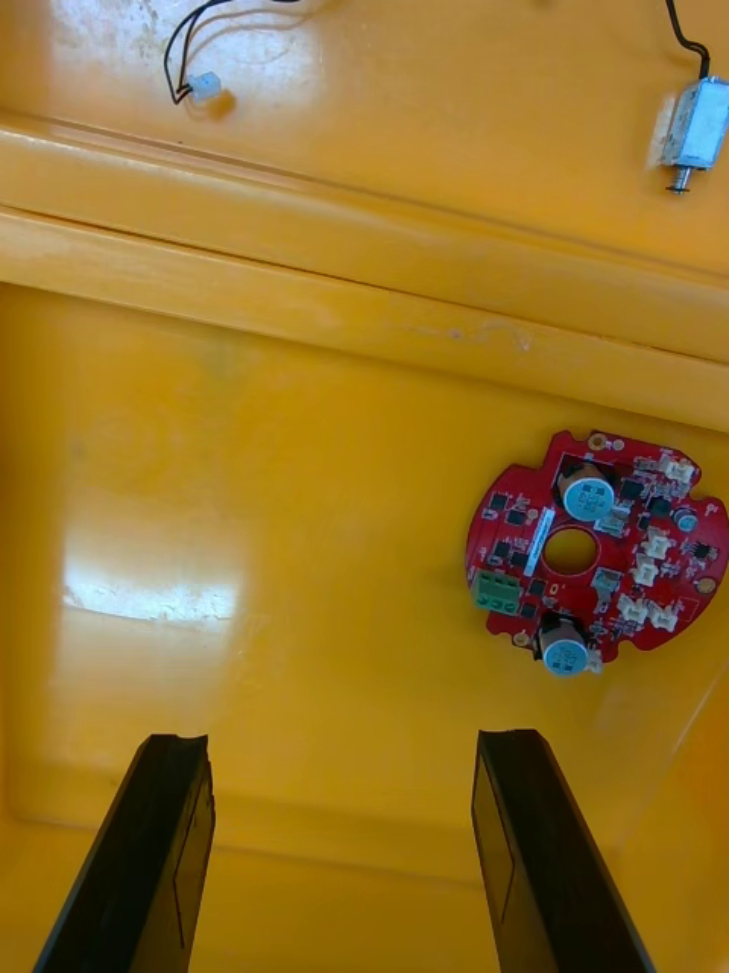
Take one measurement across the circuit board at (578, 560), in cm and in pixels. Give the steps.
True size ≈ 9.2 cm
Edge pixels: (486, 625), (700, 476)
Size in pixels = sqrt((700 - 486)^2 + (625 - 476)^2) = 261 px
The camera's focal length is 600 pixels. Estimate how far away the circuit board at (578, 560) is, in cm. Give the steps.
Distance = focal length * true size / size in pixels = 600 * 9.2 / 261 = 21.1 cm
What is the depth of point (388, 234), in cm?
12.3
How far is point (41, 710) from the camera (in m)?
0.26
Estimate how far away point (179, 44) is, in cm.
16.4
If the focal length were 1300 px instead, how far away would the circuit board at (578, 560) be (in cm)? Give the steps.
Distance = focal length * true size / size in pixels = 1300 * 9.2 / 261 = 45.8 cm
